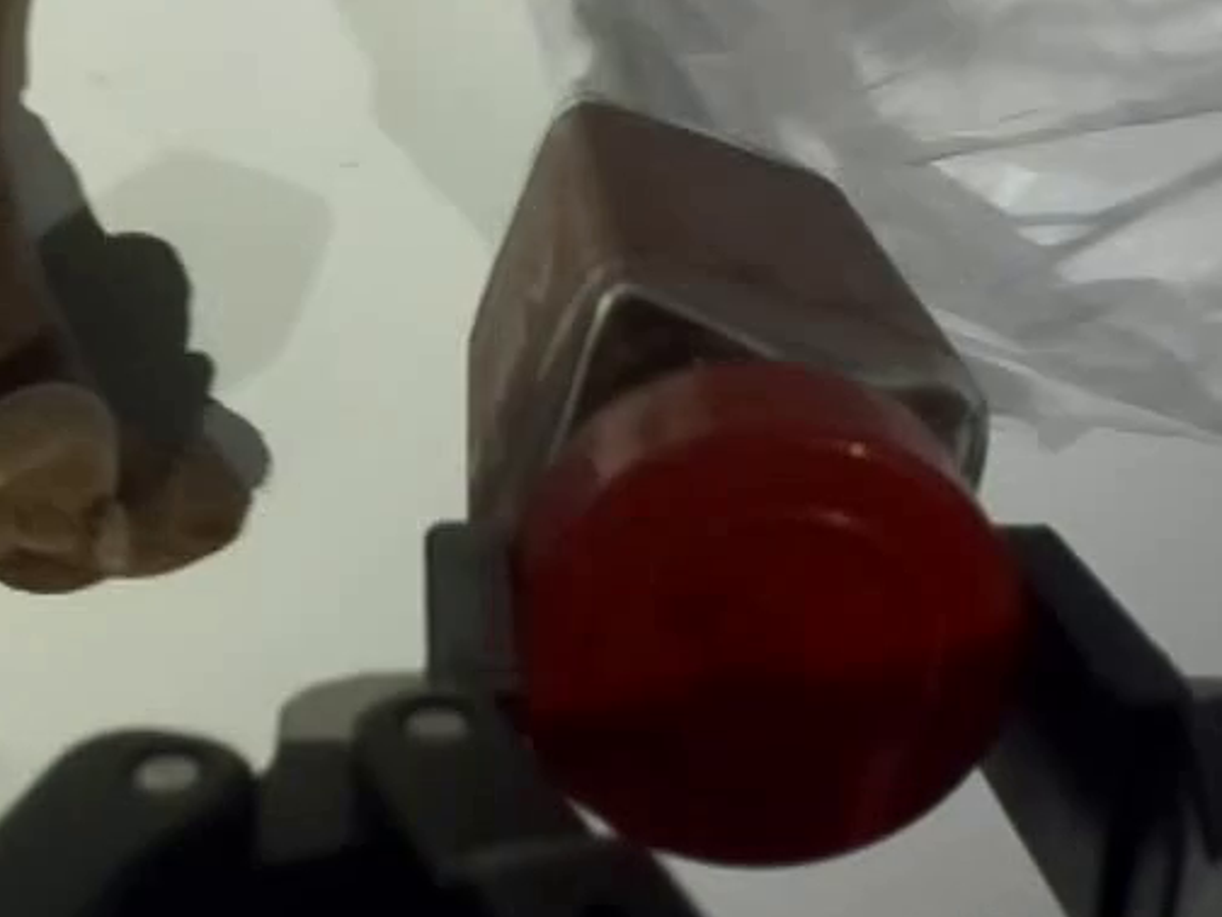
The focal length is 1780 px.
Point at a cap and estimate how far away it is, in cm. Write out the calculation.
Position in the image: (767, 578)
Endpoints: (751, 362), (790, 863)
Size in the image = sqrt((790 - 751)**2 + (863 - 362)**2) = 503 px
Actual size ~ 4.3 cm
Distance from the camera = focal length * actual size / size in the image = 1780 * 4.3 / 503 = 15.2 cm
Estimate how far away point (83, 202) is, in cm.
43.1
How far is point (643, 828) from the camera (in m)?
0.151
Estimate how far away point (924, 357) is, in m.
0.174
